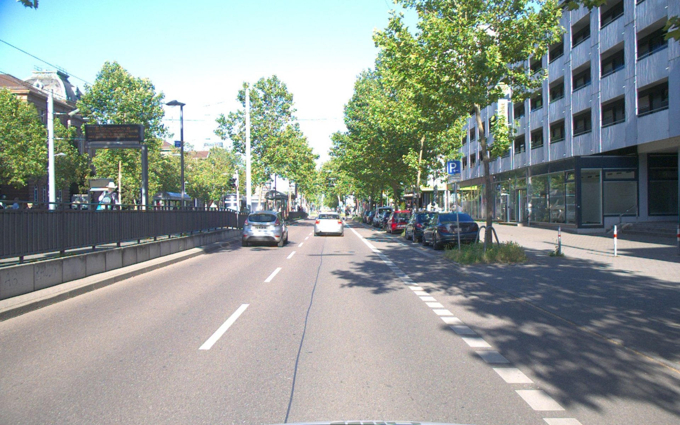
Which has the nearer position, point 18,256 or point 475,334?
point 475,334

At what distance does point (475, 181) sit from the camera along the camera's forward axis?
54.9 meters

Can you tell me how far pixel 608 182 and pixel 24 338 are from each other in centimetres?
3186

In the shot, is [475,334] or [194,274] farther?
[194,274]

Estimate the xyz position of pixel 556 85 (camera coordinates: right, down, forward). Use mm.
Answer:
(16091, -8948, 43527)

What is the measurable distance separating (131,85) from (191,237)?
30.2 m

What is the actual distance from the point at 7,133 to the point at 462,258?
41.6 meters

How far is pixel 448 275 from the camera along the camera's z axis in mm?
13690

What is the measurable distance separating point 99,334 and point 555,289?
8016 millimetres

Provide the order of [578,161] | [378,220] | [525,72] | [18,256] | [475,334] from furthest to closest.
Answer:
[378,220]
[578,161]
[525,72]
[18,256]
[475,334]

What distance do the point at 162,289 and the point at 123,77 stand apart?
39.4 meters

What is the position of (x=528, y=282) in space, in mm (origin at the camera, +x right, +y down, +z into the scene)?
(3872, 1477, 12106)

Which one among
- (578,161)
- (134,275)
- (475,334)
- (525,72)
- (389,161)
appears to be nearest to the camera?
(475,334)

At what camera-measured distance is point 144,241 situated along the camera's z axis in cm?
1504

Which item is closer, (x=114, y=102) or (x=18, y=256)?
(x=18, y=256)

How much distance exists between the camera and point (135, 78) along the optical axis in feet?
150

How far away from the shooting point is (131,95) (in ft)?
145

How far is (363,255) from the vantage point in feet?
62.5

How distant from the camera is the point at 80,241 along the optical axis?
451 inches

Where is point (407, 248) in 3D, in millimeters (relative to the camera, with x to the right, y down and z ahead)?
(2515, 1528, 23099)

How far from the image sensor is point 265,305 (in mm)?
8912

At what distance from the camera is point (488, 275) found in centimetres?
1372

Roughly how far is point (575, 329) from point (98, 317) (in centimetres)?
633
